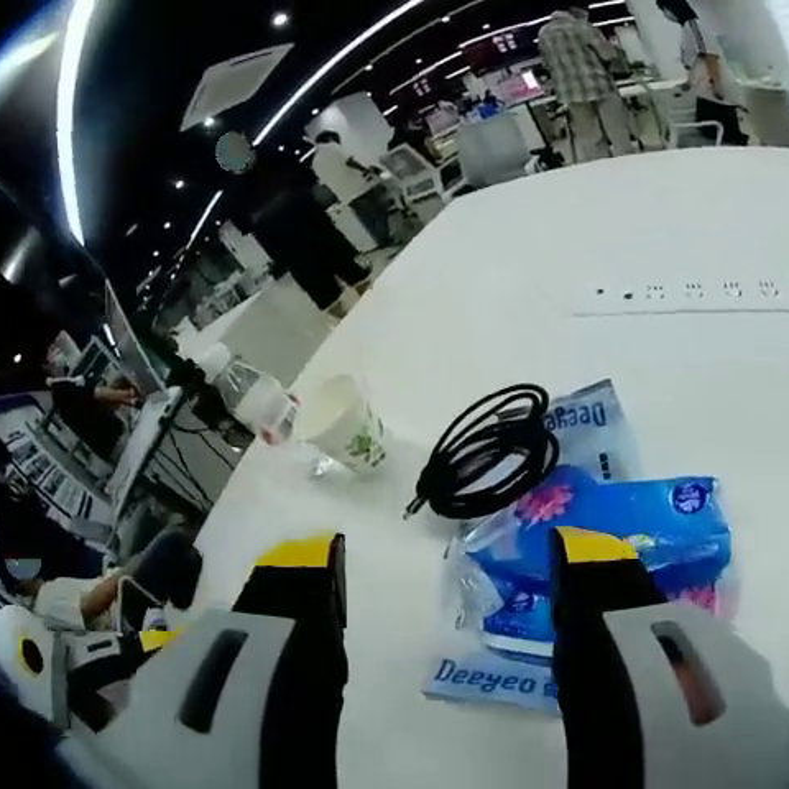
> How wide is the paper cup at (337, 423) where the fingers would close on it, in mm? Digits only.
55
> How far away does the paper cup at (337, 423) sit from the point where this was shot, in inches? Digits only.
10.4
